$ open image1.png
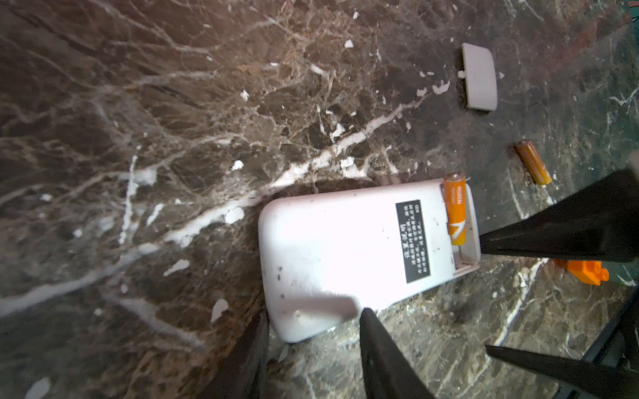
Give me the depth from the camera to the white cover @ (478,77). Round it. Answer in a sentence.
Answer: The distance between the lens and the white cover @ (478,77) is 0.17 meters.
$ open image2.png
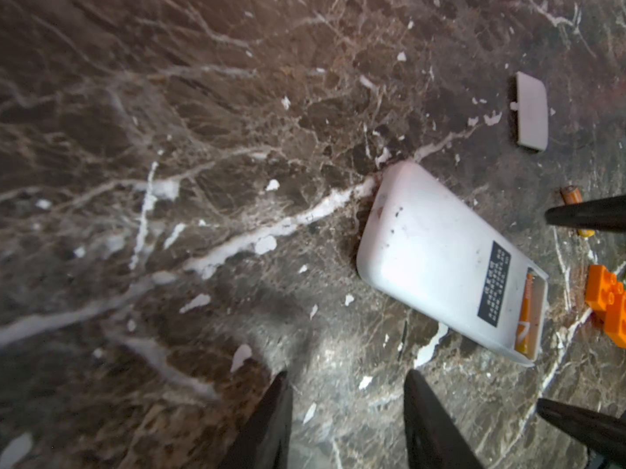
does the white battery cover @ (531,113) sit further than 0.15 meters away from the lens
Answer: yes
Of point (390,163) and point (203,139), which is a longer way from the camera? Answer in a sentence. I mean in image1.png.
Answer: Of point (390,163) and point (203,139), the more remote from the camera is point (390,163).
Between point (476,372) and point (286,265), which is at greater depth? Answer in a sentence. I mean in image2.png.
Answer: Given point (476,372) and point (286,265), the farther one from the lens is point (476,372).
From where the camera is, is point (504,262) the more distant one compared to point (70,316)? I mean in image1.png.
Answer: yes
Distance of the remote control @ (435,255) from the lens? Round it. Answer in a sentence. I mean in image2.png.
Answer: From where the picture was taken, the remote control @ (435,255) is about 0.12 meters away.
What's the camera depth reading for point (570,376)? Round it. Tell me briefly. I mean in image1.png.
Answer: Looking through the camera, point (570,376) is about 0.10 meters away.
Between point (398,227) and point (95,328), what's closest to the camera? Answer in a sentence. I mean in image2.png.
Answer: Point (398,227) and point (95,328) differ in depth, and the closer of them is point (95,328).
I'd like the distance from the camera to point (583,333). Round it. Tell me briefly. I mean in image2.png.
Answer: The camera sees point (583,333) at a depth of 0.22 meters.
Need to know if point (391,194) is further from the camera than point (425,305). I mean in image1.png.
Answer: no
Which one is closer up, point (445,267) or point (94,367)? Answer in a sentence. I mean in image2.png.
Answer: Out of point (445,267) and point (94,367), closest to the camera is point (94,367).
